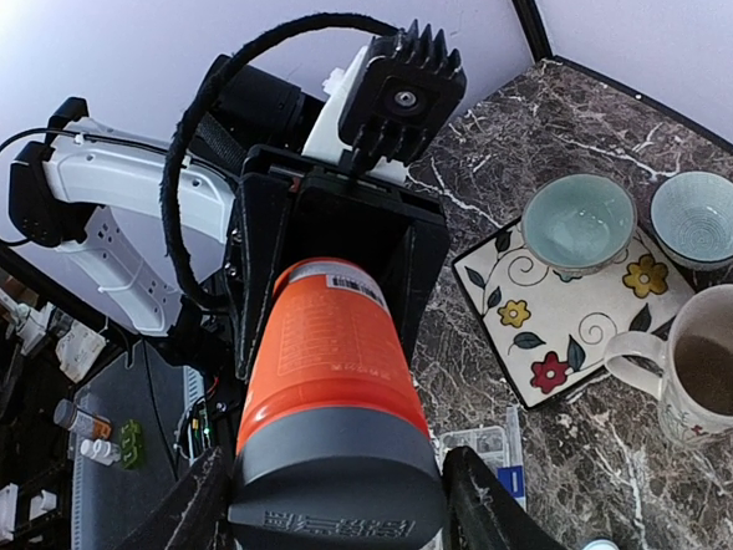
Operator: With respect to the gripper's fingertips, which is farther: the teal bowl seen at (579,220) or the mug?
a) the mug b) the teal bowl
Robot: b
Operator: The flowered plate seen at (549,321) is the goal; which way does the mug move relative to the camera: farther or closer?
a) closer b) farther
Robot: b
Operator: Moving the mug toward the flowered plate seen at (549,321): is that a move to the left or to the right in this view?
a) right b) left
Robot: b
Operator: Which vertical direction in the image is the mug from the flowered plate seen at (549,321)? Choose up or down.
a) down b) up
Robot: a
